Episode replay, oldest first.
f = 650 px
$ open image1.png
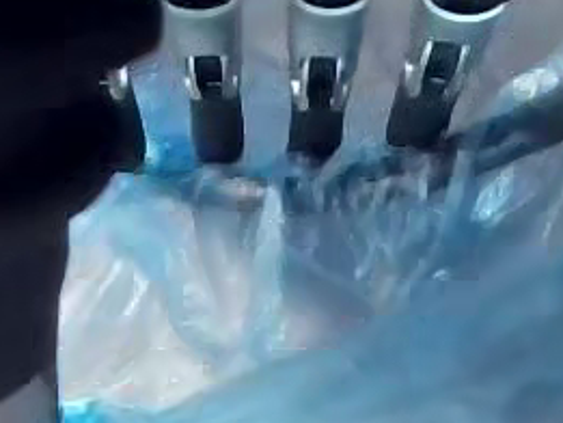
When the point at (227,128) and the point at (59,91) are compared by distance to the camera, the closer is the point at (59,91).
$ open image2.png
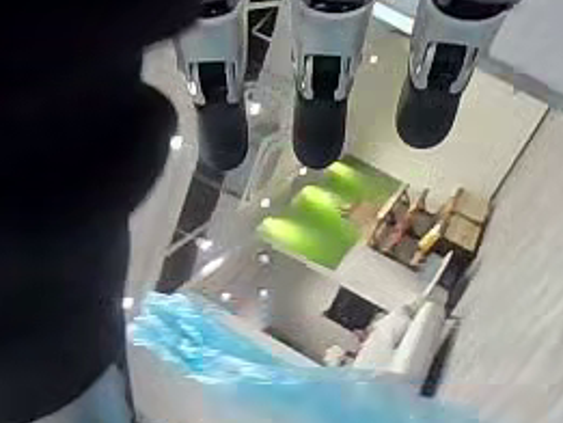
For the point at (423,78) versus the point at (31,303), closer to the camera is the point at (31,303).
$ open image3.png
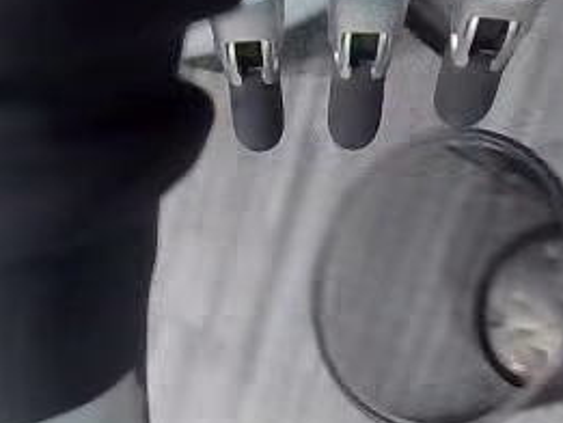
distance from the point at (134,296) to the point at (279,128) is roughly 12.4 cm
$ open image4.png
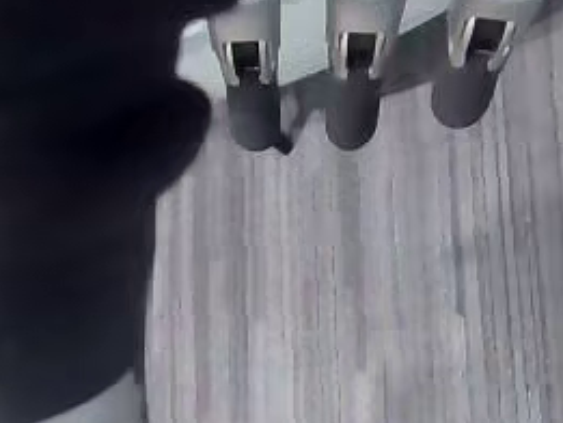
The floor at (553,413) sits 61.0 cm from the camera.
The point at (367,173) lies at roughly 82.4 cm from the camera.
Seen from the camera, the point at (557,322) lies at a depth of 63.2 cm.
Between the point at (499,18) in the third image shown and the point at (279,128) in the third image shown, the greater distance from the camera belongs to the point at (279,128) in the third image shown.
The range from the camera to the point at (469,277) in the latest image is 70.2 cm.
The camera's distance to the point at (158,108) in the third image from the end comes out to 5.3 cm.
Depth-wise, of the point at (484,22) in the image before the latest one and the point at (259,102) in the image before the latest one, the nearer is the point at (484,22) in the image before the latest one.
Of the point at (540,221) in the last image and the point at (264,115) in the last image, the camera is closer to the point at (264,115) in the last image.
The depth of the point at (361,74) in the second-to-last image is 16.3 cm.
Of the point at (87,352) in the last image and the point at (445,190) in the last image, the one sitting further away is the point at (445,190) in the last image.
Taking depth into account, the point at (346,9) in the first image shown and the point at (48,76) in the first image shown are 11.0 cm apart.
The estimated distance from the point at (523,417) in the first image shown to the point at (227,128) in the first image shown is 12.6 cm.
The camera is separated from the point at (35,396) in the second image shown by 6.0 cm.
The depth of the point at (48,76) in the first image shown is 5.6 cm.
